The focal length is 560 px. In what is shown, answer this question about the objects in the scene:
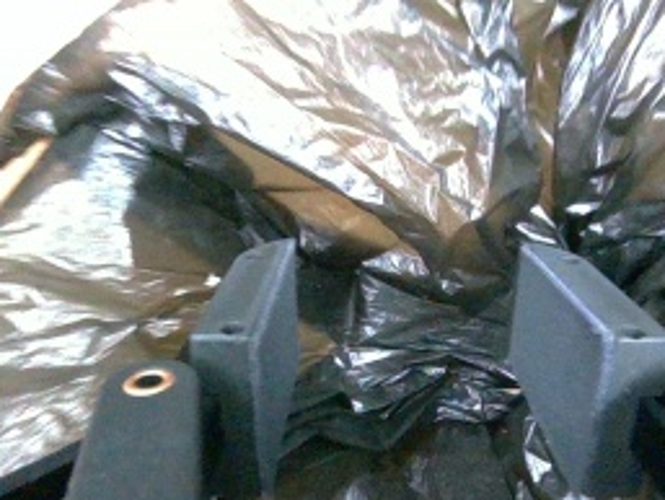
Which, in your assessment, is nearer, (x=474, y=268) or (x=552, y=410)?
(x=552, y=410)

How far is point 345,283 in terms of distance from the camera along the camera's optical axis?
0.115 metres

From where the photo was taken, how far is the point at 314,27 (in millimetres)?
111

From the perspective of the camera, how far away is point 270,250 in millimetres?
96

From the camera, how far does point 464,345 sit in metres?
0.119

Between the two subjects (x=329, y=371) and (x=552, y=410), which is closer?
(x=552, y=410)

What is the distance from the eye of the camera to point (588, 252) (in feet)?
0.358

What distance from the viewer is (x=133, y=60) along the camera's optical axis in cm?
10.7

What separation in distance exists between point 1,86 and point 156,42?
27.4 cm

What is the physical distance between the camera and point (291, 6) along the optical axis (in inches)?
4.38

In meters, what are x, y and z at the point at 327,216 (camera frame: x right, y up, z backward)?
(-0.001, 0.006, -0.099)

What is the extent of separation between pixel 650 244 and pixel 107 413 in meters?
0.107

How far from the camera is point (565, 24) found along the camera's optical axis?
117 mm

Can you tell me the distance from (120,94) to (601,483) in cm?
10.4

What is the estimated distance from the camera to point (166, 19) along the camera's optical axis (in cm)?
11.0

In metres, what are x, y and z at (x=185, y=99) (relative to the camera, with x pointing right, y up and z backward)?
(-0.027, 0.028, -0.106)

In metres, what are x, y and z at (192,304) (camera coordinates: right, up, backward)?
(-0.024, -0.010, -0.099)

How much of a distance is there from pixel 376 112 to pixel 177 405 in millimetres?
68

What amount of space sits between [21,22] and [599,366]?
386 millimetres

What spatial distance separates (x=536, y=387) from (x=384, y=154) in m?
0.050

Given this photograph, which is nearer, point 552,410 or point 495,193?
point 552,410
